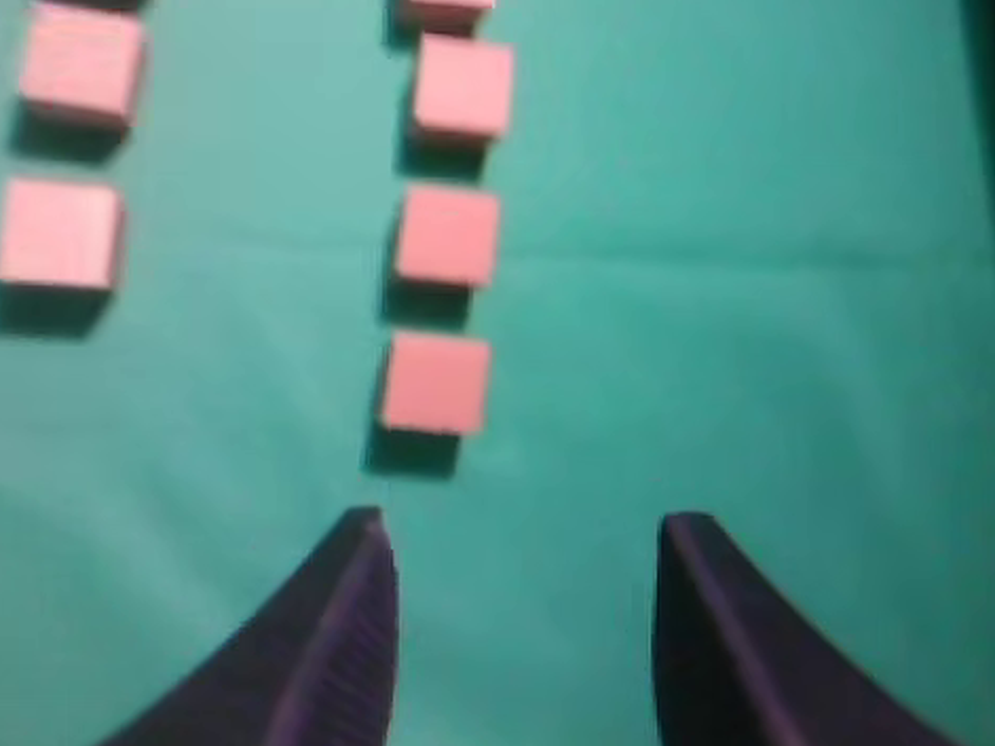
Taking the pink cube at (58, 227) as the reference point, is the sharp-edged matte cube at (448, 229) to the right or to the left in the picture?

right

Would a finger opening of 6 cm be wide enough for the sharp-edged matte cube at (448, 229)?

yes

